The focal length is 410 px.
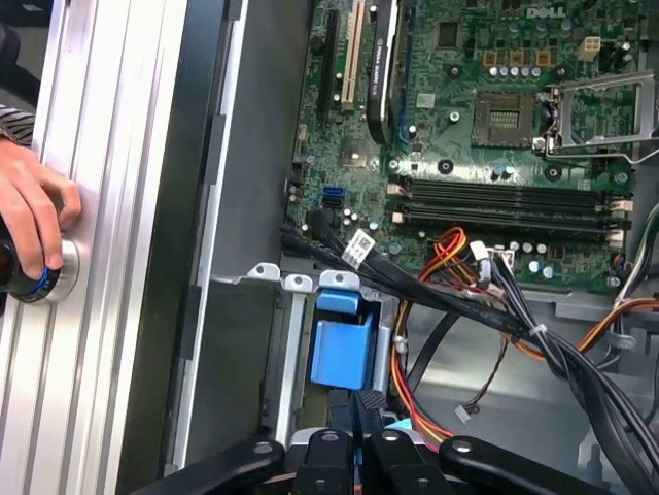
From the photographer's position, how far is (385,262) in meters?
0.238

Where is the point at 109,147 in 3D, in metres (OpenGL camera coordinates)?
(-0.214, 0.102, -0.400)

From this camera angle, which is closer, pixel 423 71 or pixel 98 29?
pixel 423 71

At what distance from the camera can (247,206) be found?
0.812 feet

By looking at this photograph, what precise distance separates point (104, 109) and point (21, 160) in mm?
89

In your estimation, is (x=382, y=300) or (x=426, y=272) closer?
(x=382, y=300)

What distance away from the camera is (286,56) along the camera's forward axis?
11.74 inches

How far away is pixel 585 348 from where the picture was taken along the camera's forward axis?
0.859 feet

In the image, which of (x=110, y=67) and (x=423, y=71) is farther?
(x=110, y=67)

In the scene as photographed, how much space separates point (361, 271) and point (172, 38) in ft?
1.032

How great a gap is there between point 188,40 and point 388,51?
5.02 inches

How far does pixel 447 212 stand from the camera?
0.295 meters

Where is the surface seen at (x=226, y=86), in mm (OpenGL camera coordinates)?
(-45, 75, -183)

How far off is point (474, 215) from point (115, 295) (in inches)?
12.76

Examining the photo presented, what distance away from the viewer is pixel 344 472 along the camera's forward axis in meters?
0.094

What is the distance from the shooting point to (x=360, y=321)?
17.9cm

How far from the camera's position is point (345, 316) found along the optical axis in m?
0.177

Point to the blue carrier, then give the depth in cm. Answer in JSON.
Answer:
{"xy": [342, 354], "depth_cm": 17.1}
